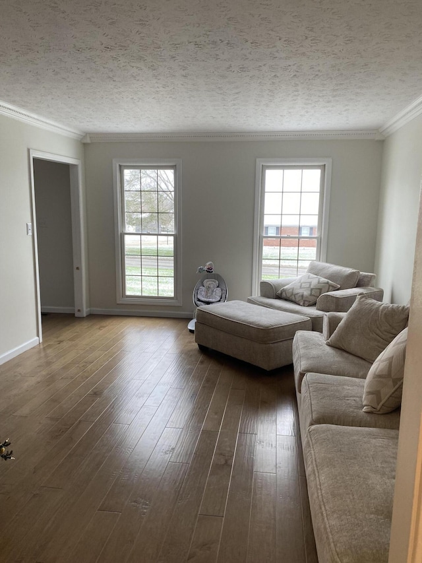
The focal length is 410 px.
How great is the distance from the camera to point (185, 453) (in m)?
2.61

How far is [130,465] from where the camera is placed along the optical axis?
97.0 inches

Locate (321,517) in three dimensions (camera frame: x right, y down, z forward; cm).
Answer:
(39, 84, 145)

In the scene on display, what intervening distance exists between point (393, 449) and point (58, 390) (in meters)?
2.77

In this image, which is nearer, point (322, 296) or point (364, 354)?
point (364, 354)

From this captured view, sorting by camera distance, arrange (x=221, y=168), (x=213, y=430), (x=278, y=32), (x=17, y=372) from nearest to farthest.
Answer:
(x=278, y=32) < (x=213, y=430) < (x=17, y=372) < (x=221, y=168)

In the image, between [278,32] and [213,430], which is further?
[213,430]

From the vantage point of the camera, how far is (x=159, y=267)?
243 inches

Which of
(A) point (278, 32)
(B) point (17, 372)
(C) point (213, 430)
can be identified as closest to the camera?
(A) point (278, 32)

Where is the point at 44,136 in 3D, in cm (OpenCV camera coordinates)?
(-200, -174, 492)

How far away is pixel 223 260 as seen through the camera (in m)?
5.95

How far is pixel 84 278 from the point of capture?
20.1 ft

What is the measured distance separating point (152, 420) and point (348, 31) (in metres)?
2.85

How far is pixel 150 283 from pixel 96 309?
37.5 inches

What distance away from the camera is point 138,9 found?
217 cm

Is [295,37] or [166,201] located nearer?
[295,37]

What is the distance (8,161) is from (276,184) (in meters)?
3.37

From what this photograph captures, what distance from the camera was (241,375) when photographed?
3.95 metres

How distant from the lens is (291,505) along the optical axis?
214 cm

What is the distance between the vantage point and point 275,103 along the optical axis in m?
4.00

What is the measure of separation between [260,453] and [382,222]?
376 centimetres

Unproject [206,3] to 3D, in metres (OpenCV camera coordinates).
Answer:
(-0.03, -1.43, 2.10)

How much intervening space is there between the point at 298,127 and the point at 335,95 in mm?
1500
